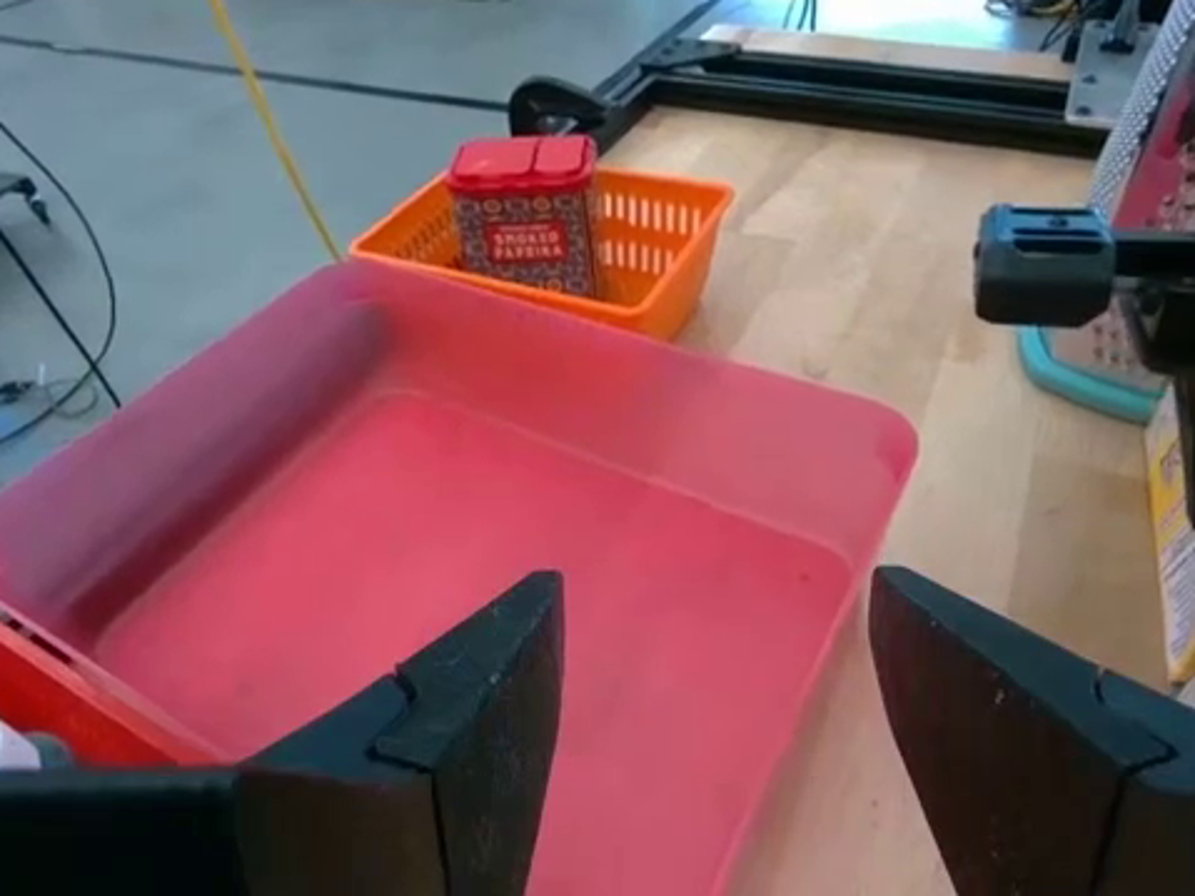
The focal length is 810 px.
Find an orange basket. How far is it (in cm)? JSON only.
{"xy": [657, 225], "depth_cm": 40.9}
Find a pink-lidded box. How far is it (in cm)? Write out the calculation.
Pixel: (517, 175)
Opposite edges: (455, 218), (593, 215)
Span in the image = sqrt((593 - 455)**2 + (218 - 215)**2) = 138 px
Actual span ~ 6.3 cm
Depth = focal length * actual span / span in the image = 810 * 6.3 / 138 = 37.0 cm
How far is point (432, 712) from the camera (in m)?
0.07
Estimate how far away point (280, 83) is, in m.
2.98
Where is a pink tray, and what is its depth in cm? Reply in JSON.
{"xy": [422, 438], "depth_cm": 35.7}
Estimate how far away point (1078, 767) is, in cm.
6.3
